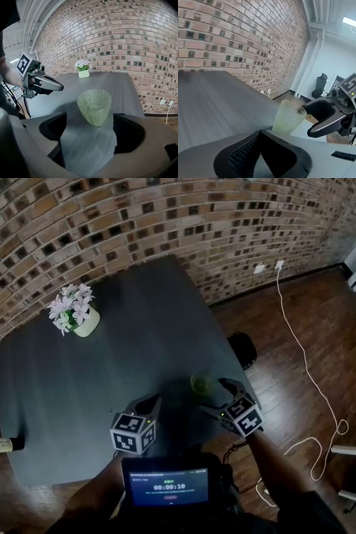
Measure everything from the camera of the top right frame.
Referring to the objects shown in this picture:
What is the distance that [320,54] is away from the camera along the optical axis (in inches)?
95.46

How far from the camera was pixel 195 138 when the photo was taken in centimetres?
12.4

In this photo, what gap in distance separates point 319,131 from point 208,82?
1.614ft

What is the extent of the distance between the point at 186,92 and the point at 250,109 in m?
0.268

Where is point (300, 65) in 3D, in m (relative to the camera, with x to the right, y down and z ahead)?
(1.303, -0.902, 2.978)

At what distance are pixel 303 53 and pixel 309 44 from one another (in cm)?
56.2

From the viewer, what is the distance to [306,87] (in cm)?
286.7

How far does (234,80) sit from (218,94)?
227 millimetres

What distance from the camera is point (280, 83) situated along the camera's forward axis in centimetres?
202.4

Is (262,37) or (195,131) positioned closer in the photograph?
(195,131)

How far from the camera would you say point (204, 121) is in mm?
174

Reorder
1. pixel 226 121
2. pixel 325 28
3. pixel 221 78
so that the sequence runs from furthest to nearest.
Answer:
pixel 325 28 > pixel 221 78 > pixel 226 121

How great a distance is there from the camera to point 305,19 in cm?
156.0

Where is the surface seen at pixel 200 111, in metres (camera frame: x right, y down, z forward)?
(-0.200, 0.069, 0.195)

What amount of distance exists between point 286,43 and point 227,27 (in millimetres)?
1156

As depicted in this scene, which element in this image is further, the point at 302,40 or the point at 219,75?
the point at 302,40

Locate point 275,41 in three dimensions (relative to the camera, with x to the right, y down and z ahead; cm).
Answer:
(13.1, -67.6, 104.4)

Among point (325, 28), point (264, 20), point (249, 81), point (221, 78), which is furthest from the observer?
point (325, 28)

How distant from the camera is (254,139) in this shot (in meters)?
0.090

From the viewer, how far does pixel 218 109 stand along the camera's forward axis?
0.234m

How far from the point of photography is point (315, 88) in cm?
248.1

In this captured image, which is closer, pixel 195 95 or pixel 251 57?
pixel 195 95

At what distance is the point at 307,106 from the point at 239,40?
27.94 inches
